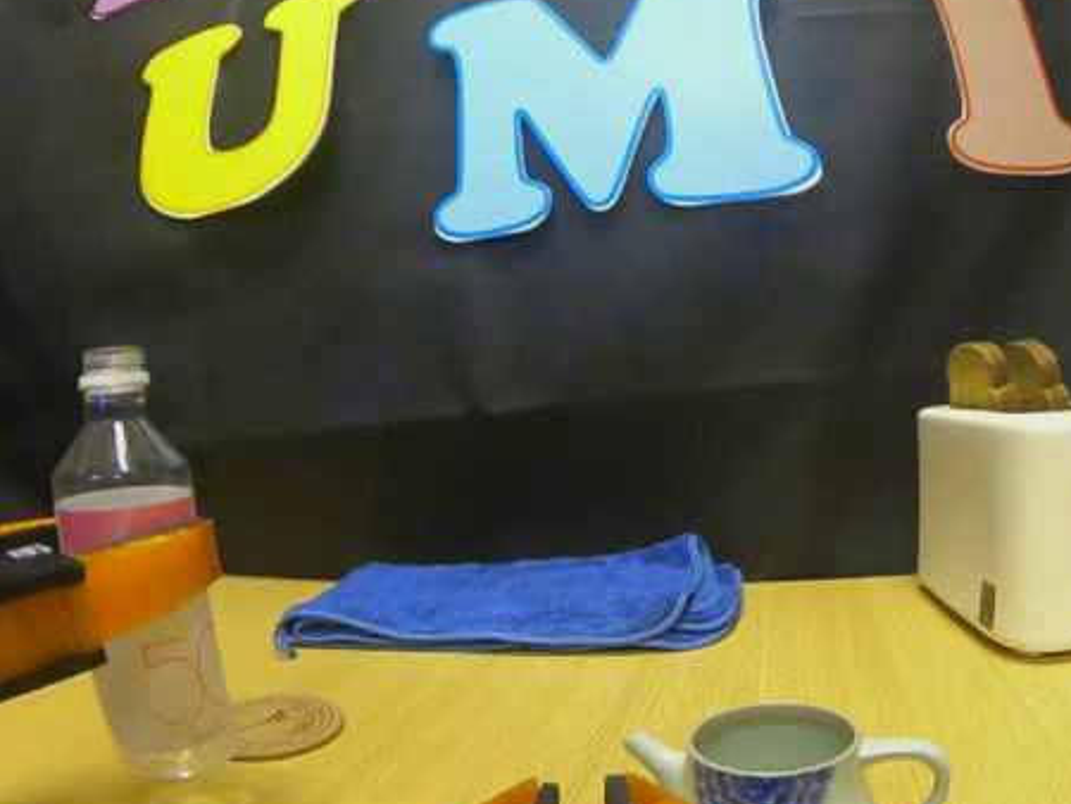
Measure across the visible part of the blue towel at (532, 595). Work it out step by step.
Physical size: about 33.1 cm
Opposite edges: (309, 601), (740, 591)
Size in pixels = sqrt((740 - 309)^2 + (601 - 591)^2) = 431 px
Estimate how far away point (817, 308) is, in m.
0.600
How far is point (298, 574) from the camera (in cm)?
71.8
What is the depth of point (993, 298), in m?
0.569
